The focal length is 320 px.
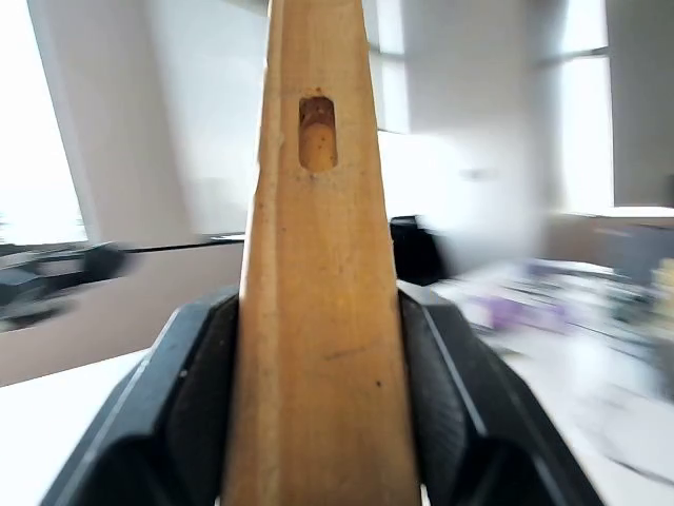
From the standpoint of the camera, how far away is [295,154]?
0.09 metres

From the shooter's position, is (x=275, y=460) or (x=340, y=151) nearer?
(x=275, y=460)

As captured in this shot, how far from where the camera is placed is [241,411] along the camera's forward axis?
7.0cm

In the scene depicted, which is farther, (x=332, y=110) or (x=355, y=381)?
(x=332, y=110)

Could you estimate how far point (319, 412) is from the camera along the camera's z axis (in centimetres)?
6.9

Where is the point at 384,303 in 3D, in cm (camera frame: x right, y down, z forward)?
(1.3, 0.8, 7.9)

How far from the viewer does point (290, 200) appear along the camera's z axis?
0.09 metres

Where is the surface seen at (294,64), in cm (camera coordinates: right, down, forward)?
(-1.1, -6.4, 10.0)

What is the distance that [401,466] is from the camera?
0.219 ft

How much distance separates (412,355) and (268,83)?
0.297 feet

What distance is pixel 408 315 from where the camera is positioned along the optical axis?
78 millimetres

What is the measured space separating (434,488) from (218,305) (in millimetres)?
58

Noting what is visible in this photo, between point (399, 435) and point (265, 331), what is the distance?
0.122 ft

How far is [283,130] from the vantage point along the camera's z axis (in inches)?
3.67

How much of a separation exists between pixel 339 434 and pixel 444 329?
3.1cm

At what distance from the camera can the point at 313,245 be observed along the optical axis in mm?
82

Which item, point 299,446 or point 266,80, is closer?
point 299,446

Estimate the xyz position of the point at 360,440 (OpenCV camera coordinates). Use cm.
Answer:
(0.6, 3.6, 6.7)

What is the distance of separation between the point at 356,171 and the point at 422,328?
0.05 m

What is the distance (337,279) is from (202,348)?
1.34 inches

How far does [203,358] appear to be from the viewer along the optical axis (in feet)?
0.20
